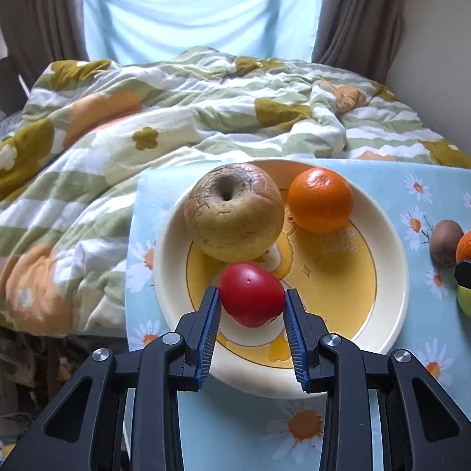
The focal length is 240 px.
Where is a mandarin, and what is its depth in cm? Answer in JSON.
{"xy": [319, 194], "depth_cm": 18.0}
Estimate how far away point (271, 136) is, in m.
0.59
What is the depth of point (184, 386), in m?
0.06
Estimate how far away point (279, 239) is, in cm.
20.6
